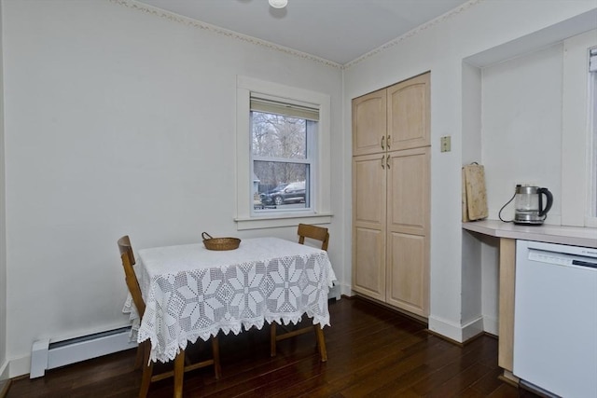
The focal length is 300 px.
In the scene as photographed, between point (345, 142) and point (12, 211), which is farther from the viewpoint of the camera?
point (345, 142)

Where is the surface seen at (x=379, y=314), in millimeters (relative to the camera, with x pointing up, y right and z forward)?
(-1112, 776, 2883)

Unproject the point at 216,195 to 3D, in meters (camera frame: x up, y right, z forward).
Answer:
(0.03, -0.71, 2.62)

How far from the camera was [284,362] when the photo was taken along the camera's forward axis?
6.81 feet

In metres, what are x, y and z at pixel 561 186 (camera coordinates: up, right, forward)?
(0.08, 1.82, 2.07)

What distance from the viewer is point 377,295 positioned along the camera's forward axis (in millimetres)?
3053

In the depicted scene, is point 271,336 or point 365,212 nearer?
point 271,336

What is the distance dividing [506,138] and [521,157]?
0.19 m

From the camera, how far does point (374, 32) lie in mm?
2666

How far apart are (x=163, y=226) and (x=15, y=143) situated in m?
1.04

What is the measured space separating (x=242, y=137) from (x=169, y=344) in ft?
5.83

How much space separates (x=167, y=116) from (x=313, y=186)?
5.20ft

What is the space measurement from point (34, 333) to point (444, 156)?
321 cm

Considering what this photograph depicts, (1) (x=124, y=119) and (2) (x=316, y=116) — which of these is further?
(2) (x=316, y=116)

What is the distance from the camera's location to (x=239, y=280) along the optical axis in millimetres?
1740

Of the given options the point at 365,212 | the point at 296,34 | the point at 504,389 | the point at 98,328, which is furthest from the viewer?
the point at 365,212

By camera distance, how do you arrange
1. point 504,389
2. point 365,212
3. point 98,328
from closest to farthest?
1. point 504,389
2. point 98,328
3. point 365,212

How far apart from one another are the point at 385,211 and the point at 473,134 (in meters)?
1.00

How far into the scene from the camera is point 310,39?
2803 millimetres

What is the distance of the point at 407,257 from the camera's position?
9.08ft

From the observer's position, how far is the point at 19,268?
1.93 meters

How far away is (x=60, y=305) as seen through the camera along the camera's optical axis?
205 centimetres

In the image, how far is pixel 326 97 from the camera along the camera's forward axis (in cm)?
325
